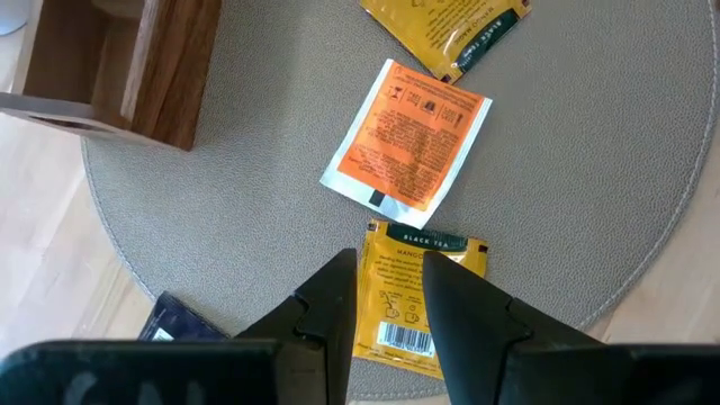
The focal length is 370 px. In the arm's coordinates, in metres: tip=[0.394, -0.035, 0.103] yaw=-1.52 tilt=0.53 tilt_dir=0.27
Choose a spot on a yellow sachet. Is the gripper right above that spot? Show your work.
Yellow sachet: pixel (407, 309)
Going straight down, the gripper lands at: (403, 268)
Offset right in the picture ≈ 0.002 m
Offset up in the picture ≈ -0.022 m
Picture right, in the arm's axes = (cos(yaw), sin(yaw)) = (cos(-1.52), sin(-1.52)) = (0.051, -0.999)
Picture up, in the arm's axes = (-sin(yaw), cos(yaw)) = (0.999, 0.051)
Move = offset right × picture right + offset up × picture up = 0.002 × (0.051, -0.999) + (-0.022) × (0.999, 0.051) = (-0.022, -0.003) m
Target = tip + move = (0.394, -0.035) + (-0.022, -0.003) = (0.372, -0.038) m
Distance to move = √((-0.022)² + (-0.003)²) = 0.022 m
Lined up (within 0.02 m)? 0.022 ≥ 0.02, so no
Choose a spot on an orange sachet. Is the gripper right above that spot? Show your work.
Orange sachet: pixel (411, 140)
Going straight down, the gripper lands at: (403, 268)
Offset right in the picture ≈ 0.007 m
Offset up in the picture ≈ 0.072 m
Picture right, in the arm's axes = (cos(yaw), sin(yaw)) = (cos(-1.52), sin(-1.52)) = (0.051, -0.999)
Picture up, in the arm's axes = (-sin(yaw), cos(yaw)) = (0.999, 0.051)
Move = offset right × picture right + offset up × picture up = 0.007 × (0.051, -0.999) + 0.072 × (0.999, 0.051) = (0.072, -0.003) m
Target = tip + move = (0.394, -0.035) + (0.072, -0.003) = (0.466, -0.038) m
Distance to move = √(0.072² + (-0.003)²) = 0.072 m
Lined up (within 0.02 m)? 0.072 ≥ 0.02, so no
